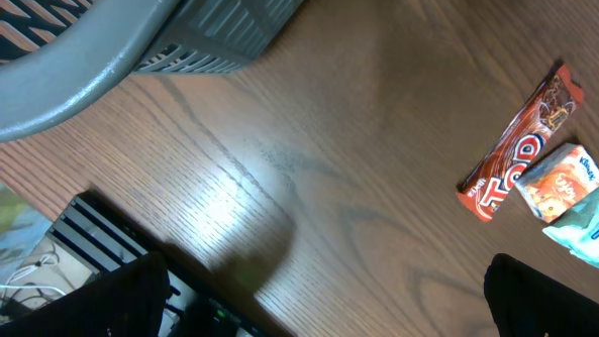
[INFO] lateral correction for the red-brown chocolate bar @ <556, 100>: Right.
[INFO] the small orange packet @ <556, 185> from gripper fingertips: 34 centimetres.
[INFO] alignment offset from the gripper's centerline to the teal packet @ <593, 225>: Right by 28 centimetres, down by 14 centimetres.
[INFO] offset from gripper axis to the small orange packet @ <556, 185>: Right by 24 centimetres, down by 10 centimetres.
